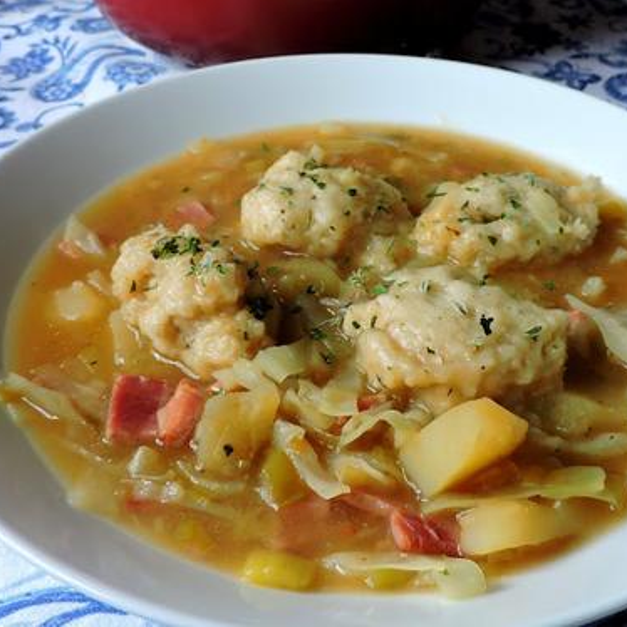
Prompt: The diced potato located at column 460, row 445 is how far from the camera? Report lengths in millimeters.
Response: 346 mm

Prompt: The spot at column 213, row 418 — depth? Report lengths in millimeters.
Response: 359 mm

Prompt: I want to know how far the shredded cabbage located at column 544, row 490 is from the camera. Report lengths in millimeters.
Response: 344 mm

Prompt: Work out how far the dumpling located at column 456, row 337 is from the camera's viewpoint. Report lengths in millimeters.
Response: 361 mm

Prompt: I'd like to know the distance between the piece of bacon located at column 421, row 535 and the dumpling located at column 456, row 337. Report lengths in millimeters.
Response: 52 mm

Prompt: Is it the piece of bacon located at column 421, row 535 or the spot at column 57, row 302 that's farther from the camera?
Response: The spot at column 57, row 302

Prompt: does the spot at column 451, row 373 sit further than 200 mm away from the lens
Reply YES or NO.
Response: YES

